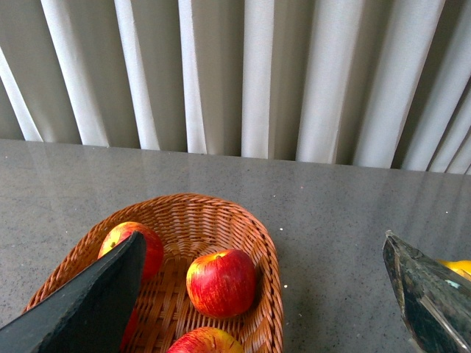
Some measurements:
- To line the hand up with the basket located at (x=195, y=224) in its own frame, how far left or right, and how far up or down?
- 67 mm left, then 204 mm down.
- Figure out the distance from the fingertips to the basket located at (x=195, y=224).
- 342 mm.
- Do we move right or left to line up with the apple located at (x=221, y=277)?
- Left.
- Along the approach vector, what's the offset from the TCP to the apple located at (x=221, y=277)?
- 122 mm.
